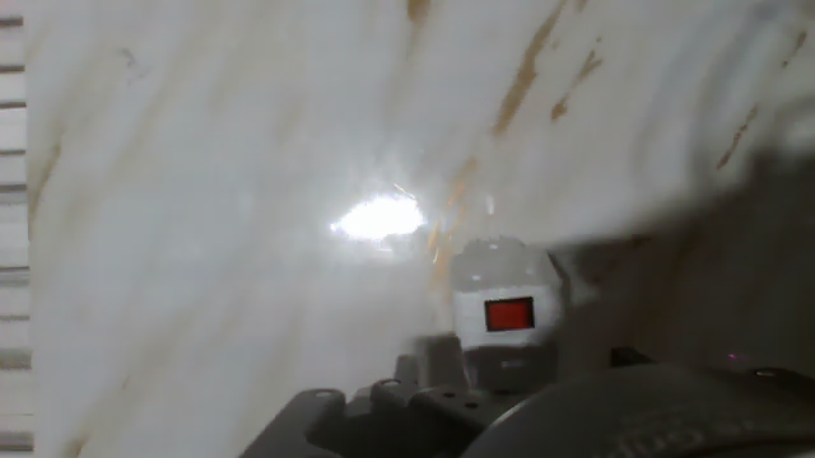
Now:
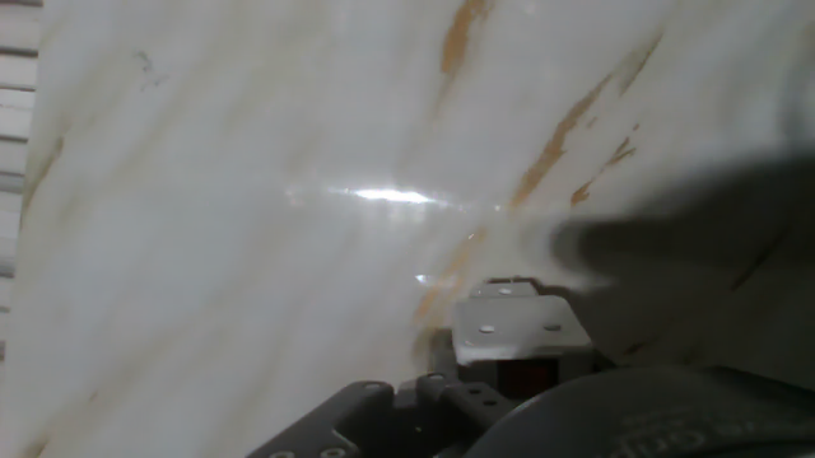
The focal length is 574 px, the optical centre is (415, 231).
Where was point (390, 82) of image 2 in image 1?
[362, 37]
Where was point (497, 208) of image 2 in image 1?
[482, 138]
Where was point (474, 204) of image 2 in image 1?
[460, 138]
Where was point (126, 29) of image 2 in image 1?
[106, 31]
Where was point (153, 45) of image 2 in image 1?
[133, 41]
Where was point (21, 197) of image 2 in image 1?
[25, 206]
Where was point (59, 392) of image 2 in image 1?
[86, 389]
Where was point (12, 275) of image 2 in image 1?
[27, 282]
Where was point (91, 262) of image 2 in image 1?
[101, 257]
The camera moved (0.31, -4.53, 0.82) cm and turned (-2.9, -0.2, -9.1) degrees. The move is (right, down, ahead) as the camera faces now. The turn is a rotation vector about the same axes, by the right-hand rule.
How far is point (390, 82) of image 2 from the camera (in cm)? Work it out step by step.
In image 1: (362, 37)
Lens distortion: small
Corrected for the turn = (362, 37) rotated by (2.9, 0.2, 9.1) degrees = (397, -2)
Disparity in y = -2 - 82 = -84 px
Pixels from centre = -2 - 231 = -233 px
Depth = (focal length × move down - pixels from centre × move ahead) / disparity = (574 × (-4.53) - (-233) × 0.82) / (-84) = (-2600.22 - (-191.06)) / (-84) = -2409.16 / (-84) = 28.7 cm
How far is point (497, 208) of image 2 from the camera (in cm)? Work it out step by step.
In image 1: (482, 138)
Lens distortion: small
Corrected for the turn = (482, 138) rotated by (2.9, 0.2, 9.1) degrees = (501, 120)
Disparity in y = 120 - 208 = -88 px
Pixels from centre = 120 - 231 = -111 px
Depth = (focal length × move down - pixels from centre × move ahead) / disparity = (574 × (-4.53) - (-111) × 0.82) / (-88) = (-2600.22 - (-91.02)) / (-88) = -2509.2 / (-88) = 28.5 cm
